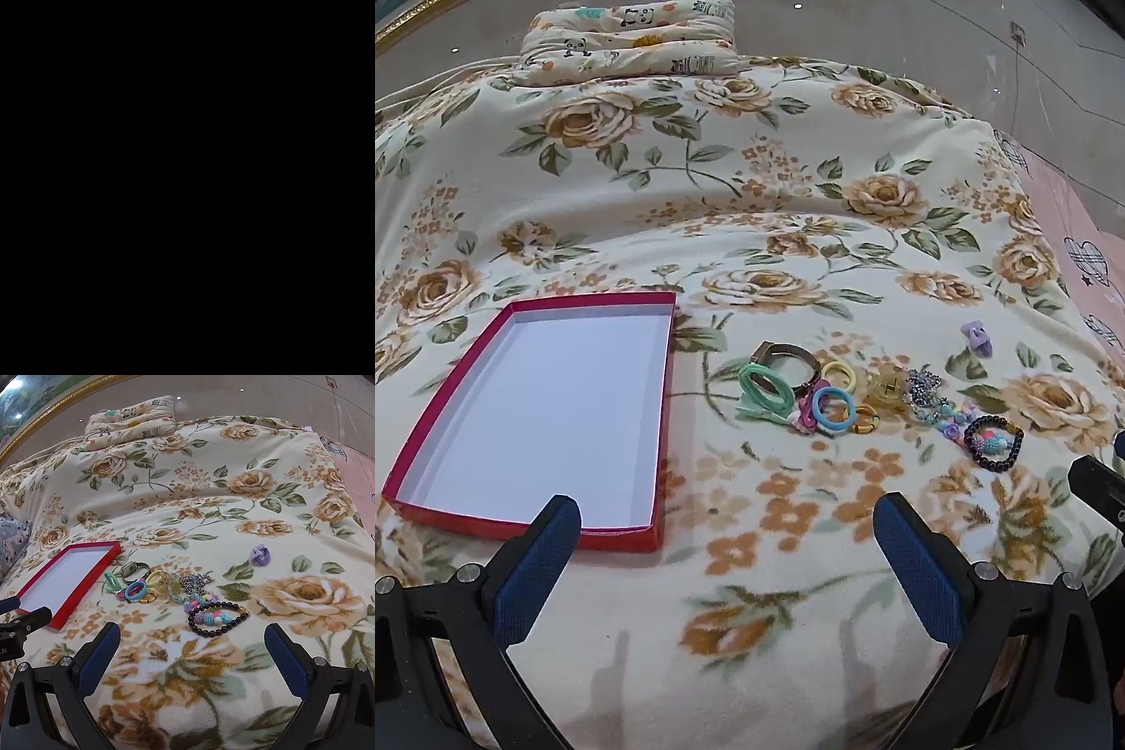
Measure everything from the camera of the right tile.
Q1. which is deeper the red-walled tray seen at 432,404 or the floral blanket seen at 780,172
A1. floral blanket

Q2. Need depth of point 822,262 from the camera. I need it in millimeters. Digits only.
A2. 502

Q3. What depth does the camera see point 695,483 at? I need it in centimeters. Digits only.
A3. 21.5

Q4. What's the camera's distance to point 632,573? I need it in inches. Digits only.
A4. 6.4

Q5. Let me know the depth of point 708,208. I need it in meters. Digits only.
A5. 0.576

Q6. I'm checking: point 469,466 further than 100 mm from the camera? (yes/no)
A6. yes

